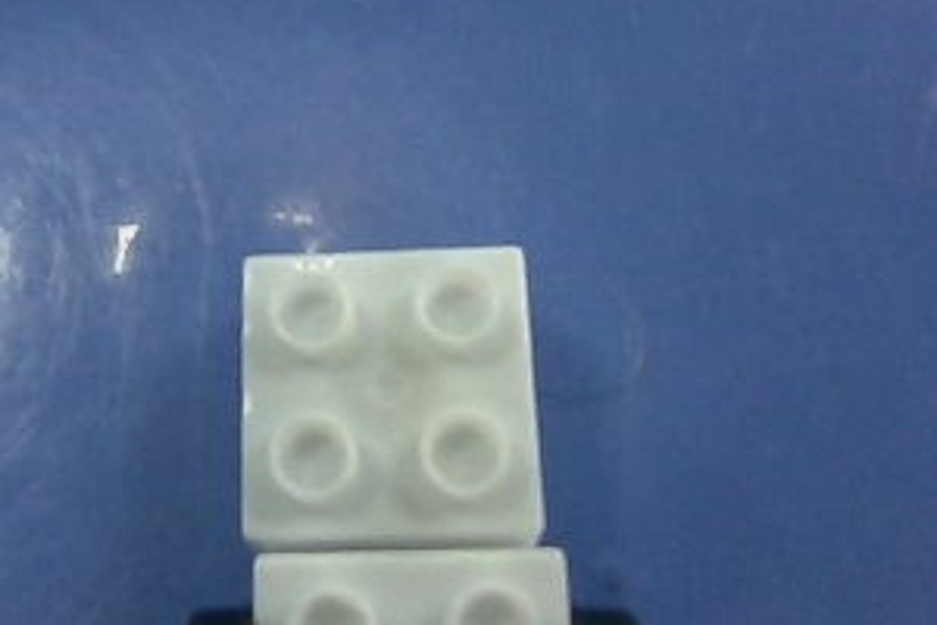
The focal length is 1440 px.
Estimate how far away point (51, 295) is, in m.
0.187
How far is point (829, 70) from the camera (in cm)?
19.0
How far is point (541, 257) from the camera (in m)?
0.183
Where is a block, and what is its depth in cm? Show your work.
Position in the image: (391, 429)
Edges: (389, 255), (394, 546)
Size in the image = √((394 - 389)² + (546 - 255)²) = 291 px
Real size ≈ 3.2 cm
Depth = focal length × real size / size in the image = 1440 × 3.2 / 291 = 15.8 cm
